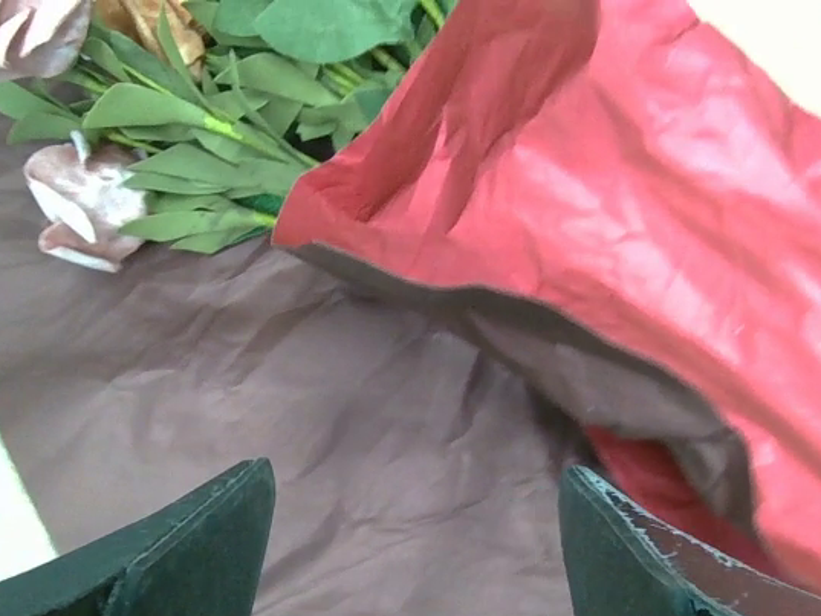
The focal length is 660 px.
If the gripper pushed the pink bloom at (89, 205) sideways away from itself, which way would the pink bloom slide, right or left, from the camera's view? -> Left.
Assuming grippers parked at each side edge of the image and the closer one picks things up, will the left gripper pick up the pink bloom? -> Yes.
